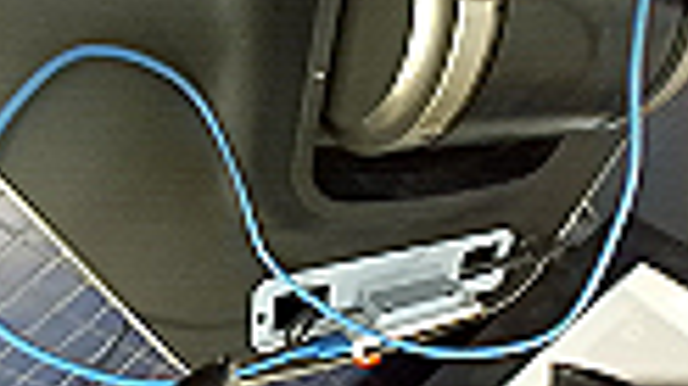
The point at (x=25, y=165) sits 0.20 m from the camera.
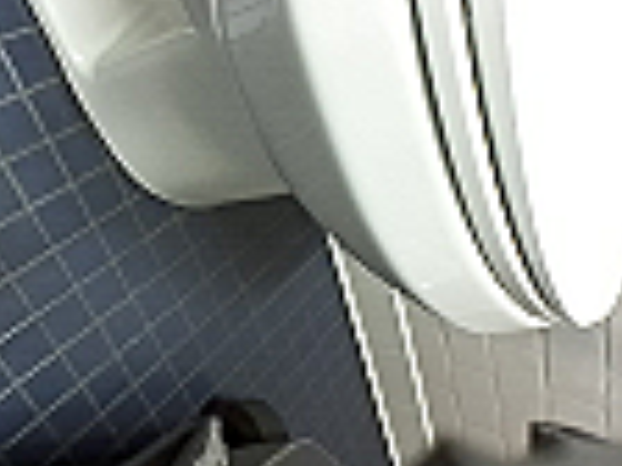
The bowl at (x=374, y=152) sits 0.26 m from the camera.
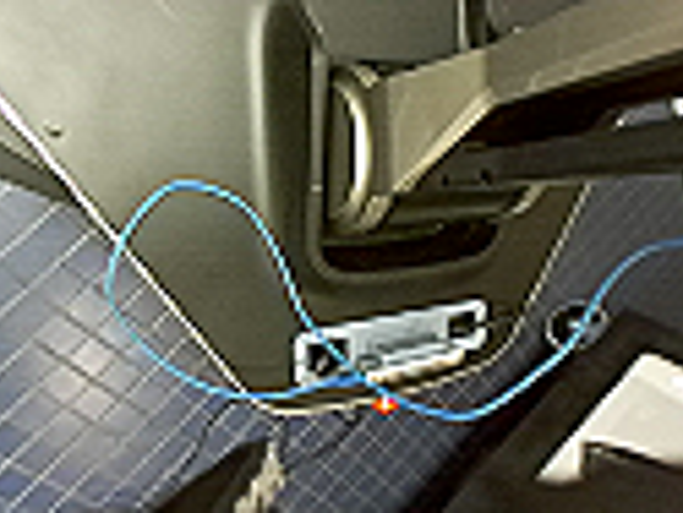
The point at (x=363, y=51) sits 0.44 m from the camera.
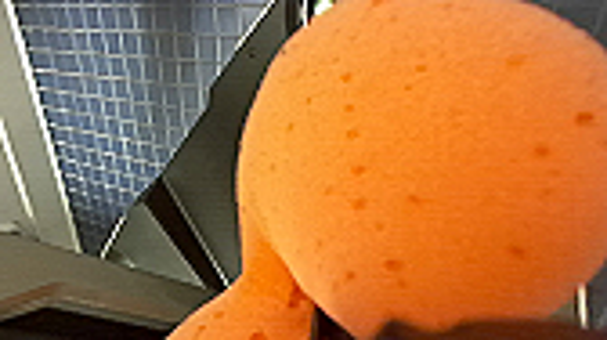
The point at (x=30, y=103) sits 0.90 m from the camera.
